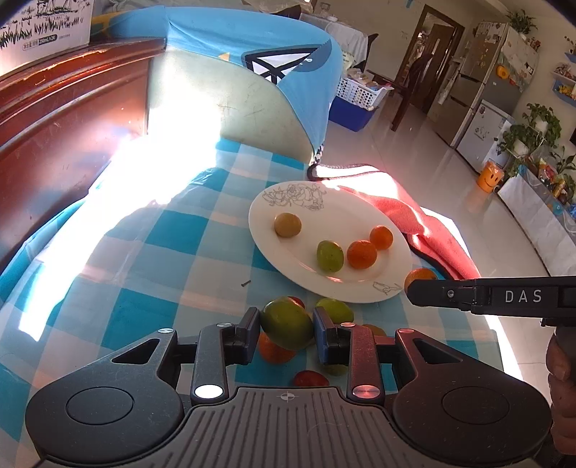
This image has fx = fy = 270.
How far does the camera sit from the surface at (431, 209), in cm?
That's 127.7 cm.
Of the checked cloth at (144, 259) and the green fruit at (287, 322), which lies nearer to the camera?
The green fruit is nearer the lens.
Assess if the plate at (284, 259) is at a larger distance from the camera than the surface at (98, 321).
Yes
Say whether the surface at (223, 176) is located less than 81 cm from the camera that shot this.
Yes
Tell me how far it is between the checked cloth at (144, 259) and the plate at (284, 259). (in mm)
Close to 140 mm.
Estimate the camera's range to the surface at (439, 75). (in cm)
It's about 323.3 cm away.
